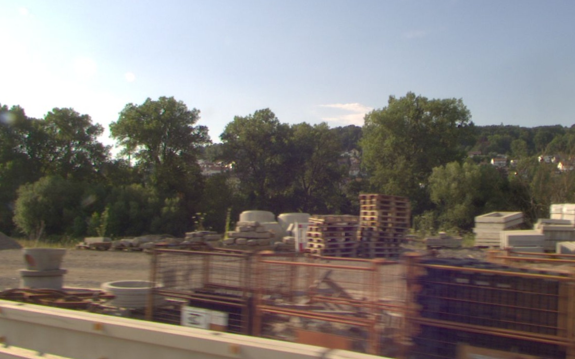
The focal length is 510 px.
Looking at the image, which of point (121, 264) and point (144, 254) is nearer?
point (121, 264)

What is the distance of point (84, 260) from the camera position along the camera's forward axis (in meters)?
13.3

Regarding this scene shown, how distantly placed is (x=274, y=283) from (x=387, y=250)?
5.41m

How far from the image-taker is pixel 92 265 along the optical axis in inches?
480

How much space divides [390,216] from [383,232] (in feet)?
3.65

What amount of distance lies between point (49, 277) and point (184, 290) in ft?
7.27

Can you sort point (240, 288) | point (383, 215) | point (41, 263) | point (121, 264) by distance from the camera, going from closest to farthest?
1. point (41, 263)
2. point (240, 288)
3. point (121, 264)
4. point (383, 215)

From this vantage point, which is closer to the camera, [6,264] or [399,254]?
[6,264]

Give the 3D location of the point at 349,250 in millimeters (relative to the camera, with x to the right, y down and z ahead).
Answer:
(1770, 1946, 14453)

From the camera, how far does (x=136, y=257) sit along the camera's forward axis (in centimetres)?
1376

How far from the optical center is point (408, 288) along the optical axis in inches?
369

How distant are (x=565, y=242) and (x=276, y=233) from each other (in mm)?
9250

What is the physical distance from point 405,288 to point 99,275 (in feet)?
20.6

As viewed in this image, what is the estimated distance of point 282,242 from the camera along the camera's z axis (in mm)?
17410

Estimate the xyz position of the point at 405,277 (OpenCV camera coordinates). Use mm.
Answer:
(2474, 1980, 10510)

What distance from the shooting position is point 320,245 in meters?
13.8

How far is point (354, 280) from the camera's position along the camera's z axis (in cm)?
1019

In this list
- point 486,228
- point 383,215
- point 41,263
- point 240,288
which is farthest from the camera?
point 486,228

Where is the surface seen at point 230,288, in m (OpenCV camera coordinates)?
(-1.00, 1.88, 9.25)

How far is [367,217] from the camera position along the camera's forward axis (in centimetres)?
1471

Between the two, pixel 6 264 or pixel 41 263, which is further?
pixel 6 264

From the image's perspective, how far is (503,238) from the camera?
1510 cm

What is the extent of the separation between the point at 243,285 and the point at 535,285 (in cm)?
578
